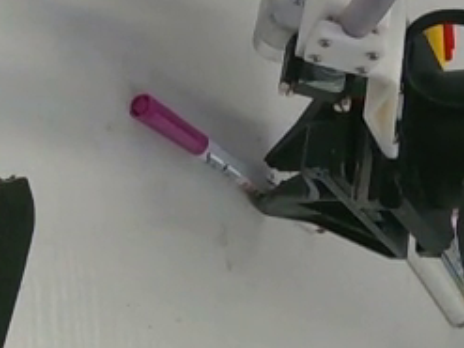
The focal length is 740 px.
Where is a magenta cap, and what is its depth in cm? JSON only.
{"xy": [149, 110], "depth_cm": 33.0}
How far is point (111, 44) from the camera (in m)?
0.333
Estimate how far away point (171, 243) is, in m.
0.331
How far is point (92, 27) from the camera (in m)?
0.327
